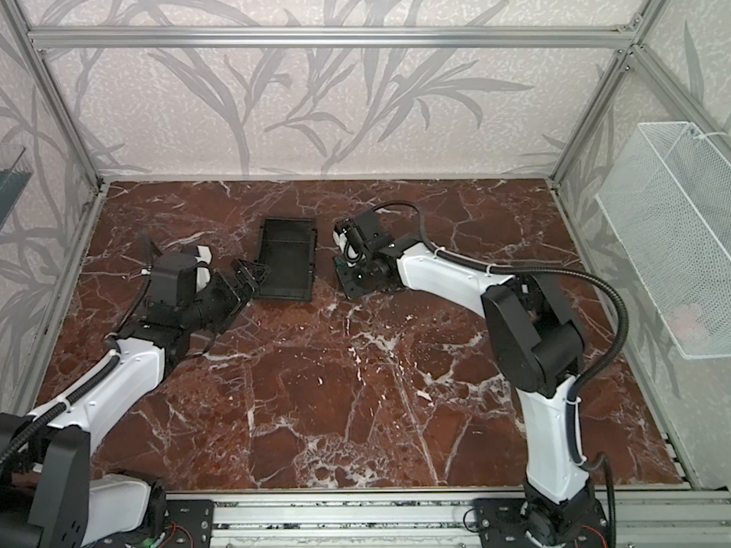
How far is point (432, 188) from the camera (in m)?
1.226
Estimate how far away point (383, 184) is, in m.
1.234
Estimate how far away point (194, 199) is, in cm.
120.3
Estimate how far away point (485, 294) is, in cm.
56.2
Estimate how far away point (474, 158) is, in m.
1.250
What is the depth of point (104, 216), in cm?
116.3
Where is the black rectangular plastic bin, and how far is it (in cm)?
(265, 278), 81.7 cm
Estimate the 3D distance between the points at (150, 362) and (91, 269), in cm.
56.2
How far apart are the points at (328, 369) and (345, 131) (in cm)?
56.2
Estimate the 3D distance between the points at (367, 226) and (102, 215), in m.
0.681
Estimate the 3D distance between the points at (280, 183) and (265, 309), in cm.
36.2
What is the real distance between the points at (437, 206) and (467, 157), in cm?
17.0
